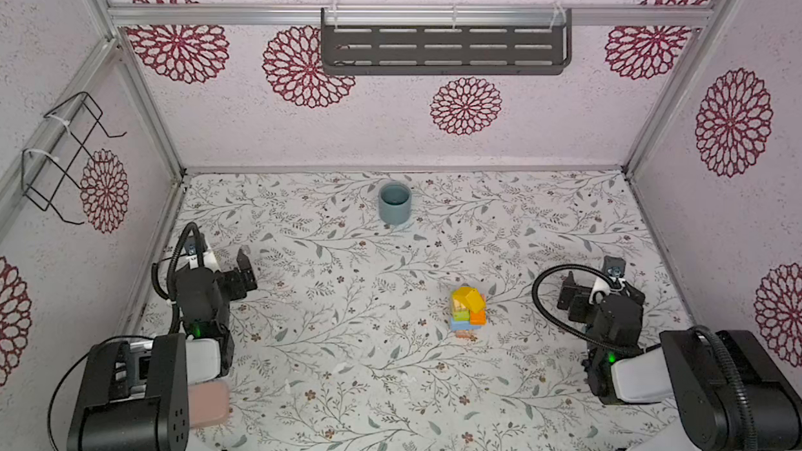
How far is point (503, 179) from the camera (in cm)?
122.4
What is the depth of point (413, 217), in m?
1.144
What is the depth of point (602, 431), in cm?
83.6
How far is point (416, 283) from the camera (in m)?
1.027
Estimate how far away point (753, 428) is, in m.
0.440
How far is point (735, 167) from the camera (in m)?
0.937
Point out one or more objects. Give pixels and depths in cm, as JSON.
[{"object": "yellow triangular block", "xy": [469, 299], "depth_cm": 88.3}, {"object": "teal cup", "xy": [394, 200], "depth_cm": 111.6}]
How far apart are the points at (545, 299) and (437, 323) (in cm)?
23.7
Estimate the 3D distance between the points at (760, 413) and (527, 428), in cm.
43.6
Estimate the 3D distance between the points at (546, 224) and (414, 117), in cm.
40.6
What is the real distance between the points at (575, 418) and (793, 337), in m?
0.381
